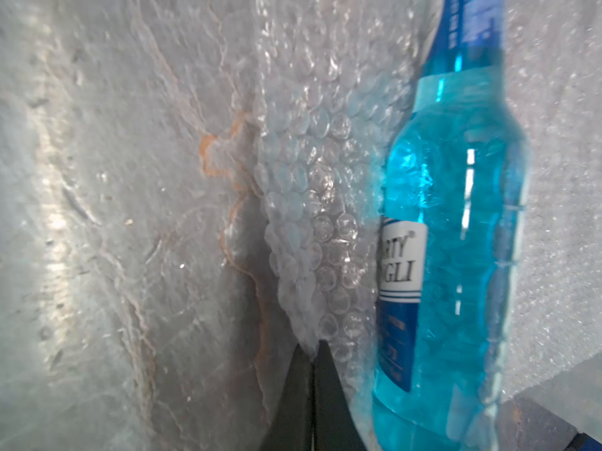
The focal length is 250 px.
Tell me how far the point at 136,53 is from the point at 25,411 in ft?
0.353

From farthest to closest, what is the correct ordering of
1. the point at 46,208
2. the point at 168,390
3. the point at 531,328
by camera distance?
the point at 531,328 → the point at 168,390 → the point at 46,208

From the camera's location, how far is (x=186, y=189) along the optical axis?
3.57 inches

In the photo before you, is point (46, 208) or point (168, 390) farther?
point (168, 390)

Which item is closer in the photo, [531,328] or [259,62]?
[259,62]

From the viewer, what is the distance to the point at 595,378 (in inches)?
12.02

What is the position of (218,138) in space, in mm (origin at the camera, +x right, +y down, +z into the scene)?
(-29, -29, 92)

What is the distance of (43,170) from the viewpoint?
76mm

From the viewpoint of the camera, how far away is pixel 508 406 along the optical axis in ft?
0.705

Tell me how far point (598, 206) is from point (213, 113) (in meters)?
0.366

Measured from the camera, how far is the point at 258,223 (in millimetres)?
102

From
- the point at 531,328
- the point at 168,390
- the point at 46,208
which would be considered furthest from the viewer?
the point at 531,328

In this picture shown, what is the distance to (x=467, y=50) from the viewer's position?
89mm

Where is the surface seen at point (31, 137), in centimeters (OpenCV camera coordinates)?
(-7.5, -2.3, 7.4)

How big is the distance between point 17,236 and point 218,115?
2.61 inches

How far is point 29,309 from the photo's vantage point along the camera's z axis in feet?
0.260

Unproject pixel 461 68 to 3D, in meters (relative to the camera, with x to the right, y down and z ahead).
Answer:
(0.061, -0.056, 0.091)

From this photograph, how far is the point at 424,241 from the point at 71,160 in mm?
117

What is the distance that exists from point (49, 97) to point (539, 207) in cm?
28.7

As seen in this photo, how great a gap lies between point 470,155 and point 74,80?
0.411ft

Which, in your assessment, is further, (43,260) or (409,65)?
(409,65)

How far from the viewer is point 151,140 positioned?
0.277 ft

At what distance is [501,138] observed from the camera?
83mm
